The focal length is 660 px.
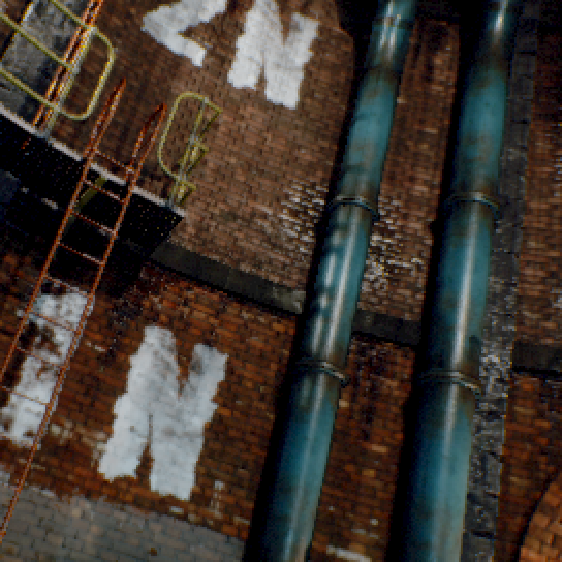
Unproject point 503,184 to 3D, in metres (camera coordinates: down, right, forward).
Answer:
(-1.11, 2.55, 8.32)

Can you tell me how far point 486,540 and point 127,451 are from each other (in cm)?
346

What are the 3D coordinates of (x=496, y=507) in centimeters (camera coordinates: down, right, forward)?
(215, 199, 655)

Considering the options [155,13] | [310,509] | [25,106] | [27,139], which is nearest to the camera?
[27,139]

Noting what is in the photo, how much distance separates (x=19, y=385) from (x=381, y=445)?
3693 millimetres

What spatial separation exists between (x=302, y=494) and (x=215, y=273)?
2.51 meters

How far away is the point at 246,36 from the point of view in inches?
345

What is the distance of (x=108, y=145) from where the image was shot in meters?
7.19

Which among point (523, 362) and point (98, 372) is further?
point (523, 362)

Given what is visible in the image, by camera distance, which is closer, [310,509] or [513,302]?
[310,509]

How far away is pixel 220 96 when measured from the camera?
8238mm

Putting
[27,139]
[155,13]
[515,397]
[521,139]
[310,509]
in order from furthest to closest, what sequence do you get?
[521,139]
[155,13]
[515,397]
[310,509]
[27,139]

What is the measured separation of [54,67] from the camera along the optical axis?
267 inches

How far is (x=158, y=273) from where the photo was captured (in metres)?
7.03

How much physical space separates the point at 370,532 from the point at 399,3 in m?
6.15

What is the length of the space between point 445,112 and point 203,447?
5.43 meters

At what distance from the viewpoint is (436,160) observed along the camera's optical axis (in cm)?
872

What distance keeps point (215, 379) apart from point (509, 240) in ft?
12.1

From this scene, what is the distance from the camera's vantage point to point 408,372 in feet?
24.2

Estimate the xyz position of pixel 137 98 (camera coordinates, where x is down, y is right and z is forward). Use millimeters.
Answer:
(-2115, -1697, 7592)

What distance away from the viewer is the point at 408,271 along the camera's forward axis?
795 cm

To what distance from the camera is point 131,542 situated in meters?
5.95

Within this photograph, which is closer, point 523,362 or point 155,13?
point 523,362
